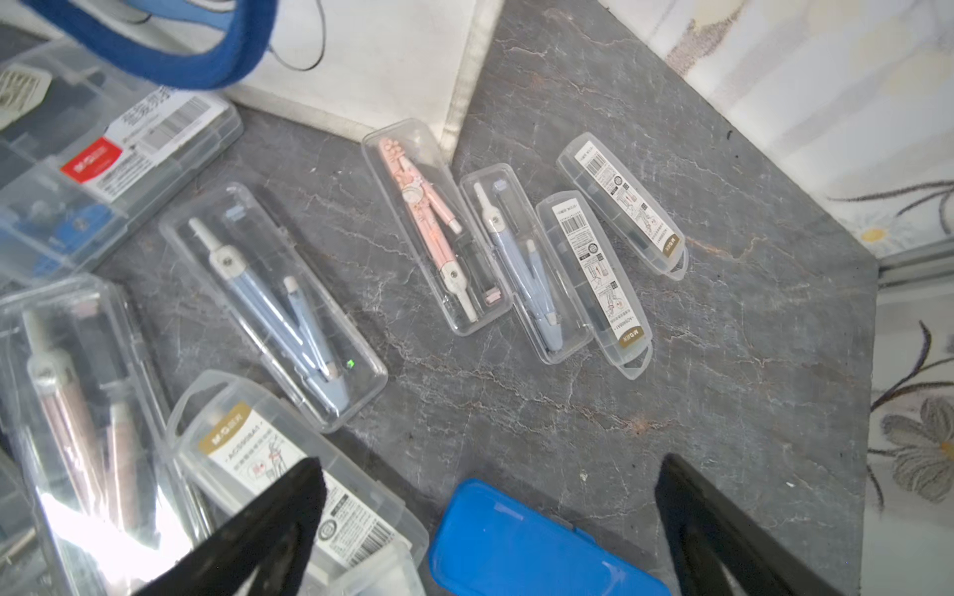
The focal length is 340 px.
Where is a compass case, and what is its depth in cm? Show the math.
Position in the image: (274, 304)
Endpoints: (195, 197), (361, 408)
Size in pixels = sqrt((361 - 195)^2 + (408 - 197)^2) = 268 px
Actual size ≈ 14.9 cm
Depth = focal length * actual size / size in pixels = 340 * 14.9 / 268 = 18.9 cm
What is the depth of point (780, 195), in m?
0.383
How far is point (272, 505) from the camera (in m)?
0.077
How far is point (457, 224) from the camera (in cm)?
23.6
